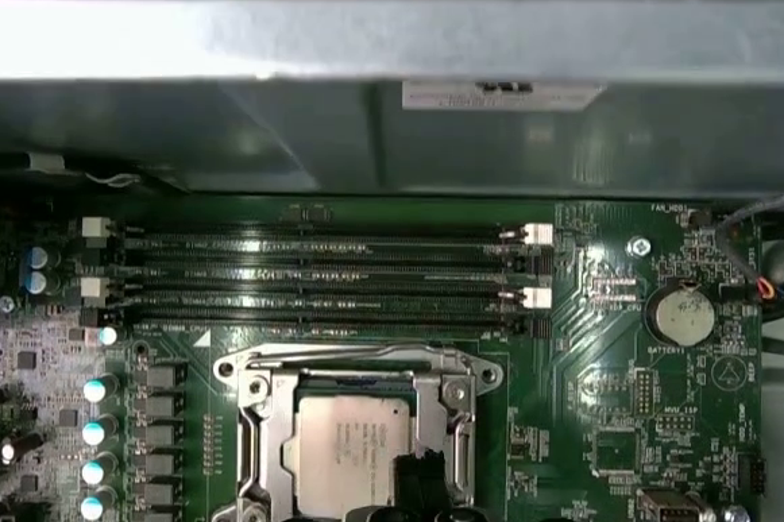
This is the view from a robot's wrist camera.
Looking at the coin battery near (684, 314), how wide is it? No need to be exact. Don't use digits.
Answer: two centimetres
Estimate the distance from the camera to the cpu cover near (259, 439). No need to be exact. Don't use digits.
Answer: nineteen centimetres
